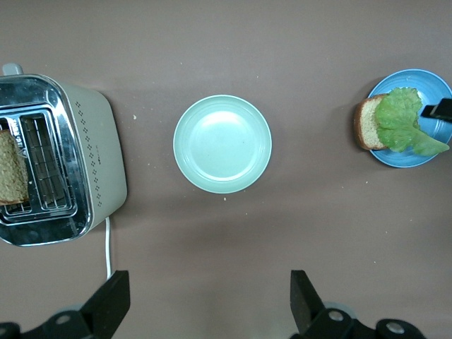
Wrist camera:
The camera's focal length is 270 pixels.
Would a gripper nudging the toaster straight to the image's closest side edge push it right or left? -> Left
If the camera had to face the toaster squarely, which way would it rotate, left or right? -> Left
